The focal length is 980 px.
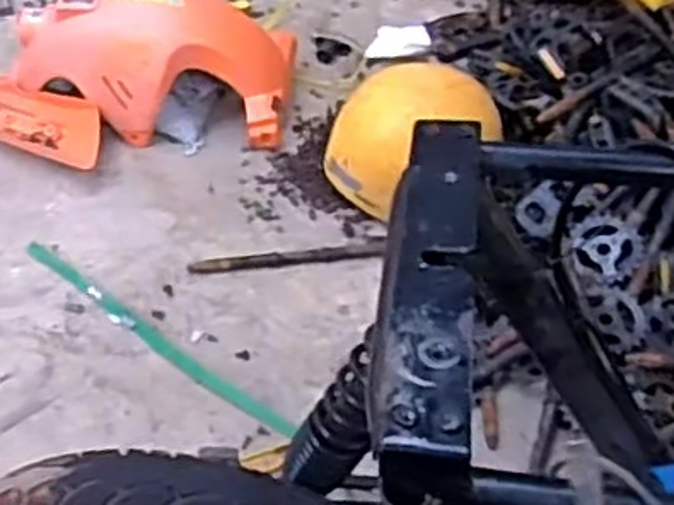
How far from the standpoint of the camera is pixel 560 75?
1415 mm

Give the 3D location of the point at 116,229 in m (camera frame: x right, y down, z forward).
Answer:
(-0.318, -0.033, 1.388)

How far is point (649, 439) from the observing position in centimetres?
69.6

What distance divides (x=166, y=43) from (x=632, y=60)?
2.236 ft

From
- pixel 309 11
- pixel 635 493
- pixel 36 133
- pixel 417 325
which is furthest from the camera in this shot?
pixel 309 11

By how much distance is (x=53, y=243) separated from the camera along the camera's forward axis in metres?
1.369

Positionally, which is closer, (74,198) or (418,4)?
(74,198)

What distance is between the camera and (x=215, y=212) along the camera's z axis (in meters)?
1.430

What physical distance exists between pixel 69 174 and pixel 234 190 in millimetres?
258

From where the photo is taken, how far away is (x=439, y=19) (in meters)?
1.797

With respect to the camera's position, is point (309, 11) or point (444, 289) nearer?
point (444, 289)

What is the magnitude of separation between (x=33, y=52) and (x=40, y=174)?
208 mm

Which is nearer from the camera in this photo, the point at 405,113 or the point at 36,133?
the point at 405,113

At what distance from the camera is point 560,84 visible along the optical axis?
1434 mm

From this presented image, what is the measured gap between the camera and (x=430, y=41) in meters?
1.727

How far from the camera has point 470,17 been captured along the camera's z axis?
180.0 centimetres

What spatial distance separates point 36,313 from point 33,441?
0.650 feet

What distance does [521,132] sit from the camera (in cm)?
147.8

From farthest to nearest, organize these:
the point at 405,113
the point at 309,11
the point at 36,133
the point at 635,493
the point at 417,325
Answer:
1. the point at 309,11
2. the point at 36,133
3. the point at 405,113
4. the point at 417,325
5. the point at 635,493

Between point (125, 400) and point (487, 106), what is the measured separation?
66.0 cm

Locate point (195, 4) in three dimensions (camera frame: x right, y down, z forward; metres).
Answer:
(-0.212, -0.374, 1.442)

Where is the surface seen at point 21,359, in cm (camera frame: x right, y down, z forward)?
(-40.6, 13.9, 122.7)

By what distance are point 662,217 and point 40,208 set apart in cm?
85.5
